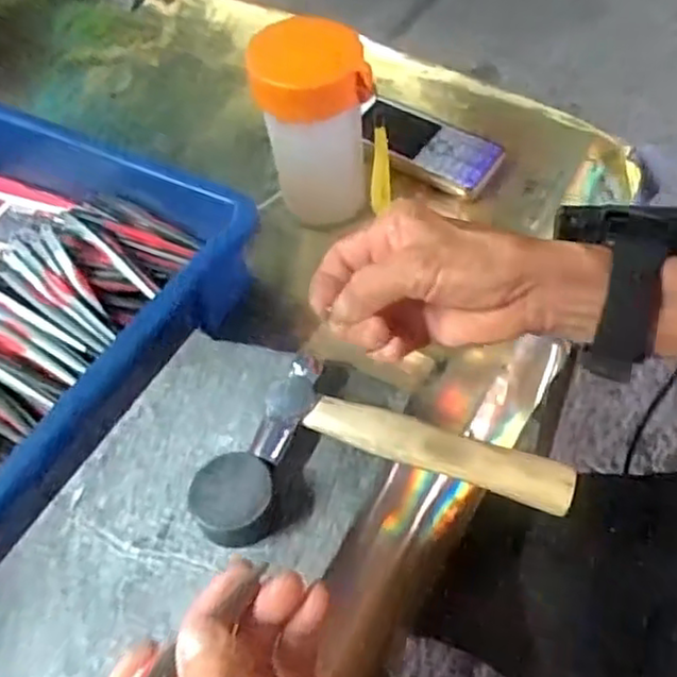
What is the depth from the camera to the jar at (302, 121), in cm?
48.7
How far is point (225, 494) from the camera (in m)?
0.329
